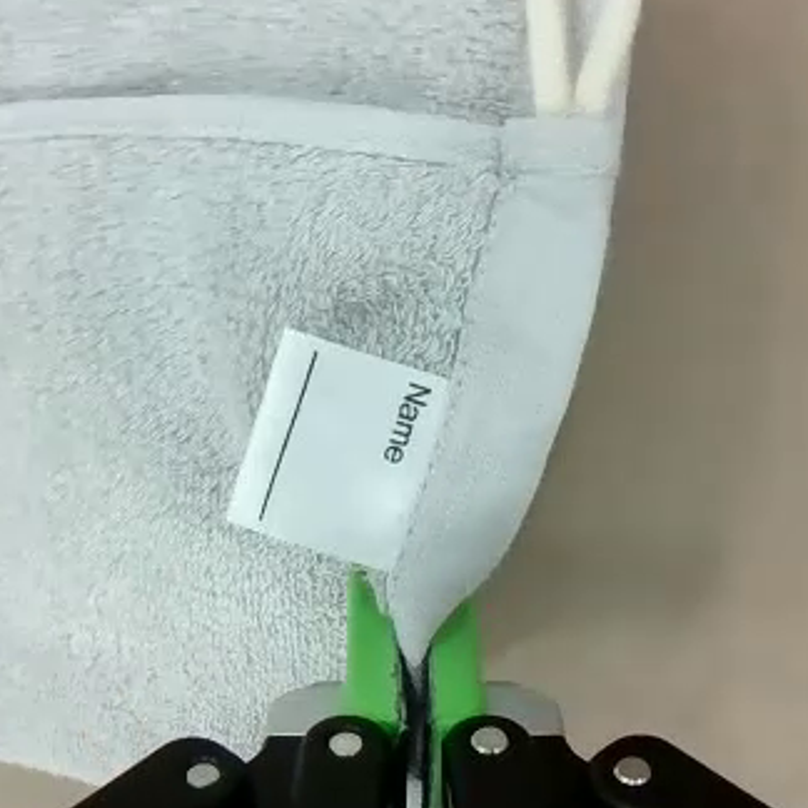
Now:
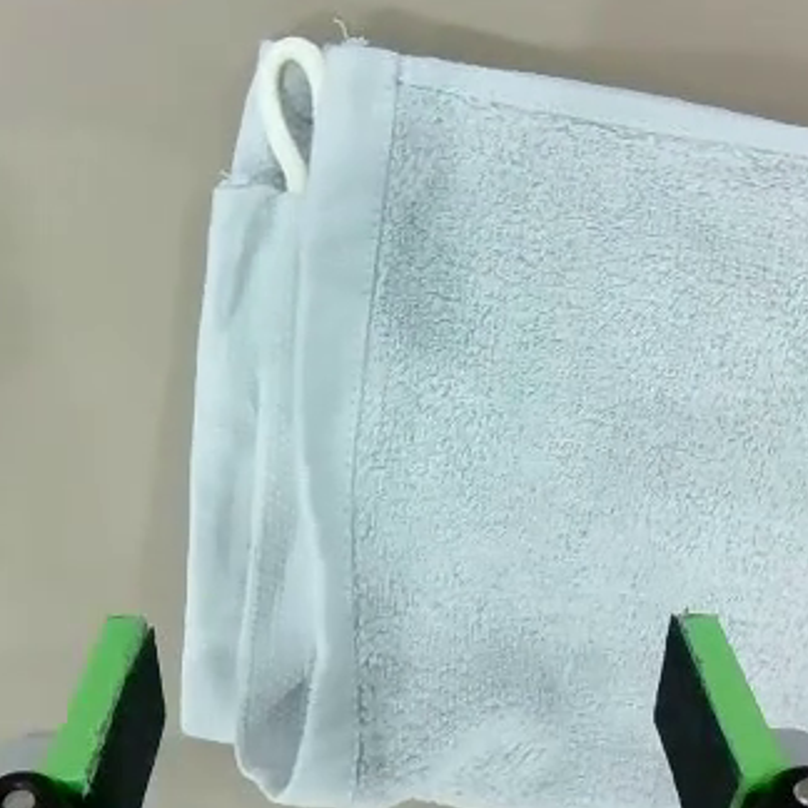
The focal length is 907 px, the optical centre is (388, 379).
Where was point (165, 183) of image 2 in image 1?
out of view
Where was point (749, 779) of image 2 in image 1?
on the gripper
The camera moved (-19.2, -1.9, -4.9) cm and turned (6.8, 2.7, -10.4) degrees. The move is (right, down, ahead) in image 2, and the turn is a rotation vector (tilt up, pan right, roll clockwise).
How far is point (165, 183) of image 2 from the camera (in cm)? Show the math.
Match in image 1: out of view, so can't triangulate
Depth by eye ≈ 21.2 cm
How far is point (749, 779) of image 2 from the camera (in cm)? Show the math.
Match in image 1: it moves with the camera, so can't triangulate
Depth by eye ≈ 10.0 cm
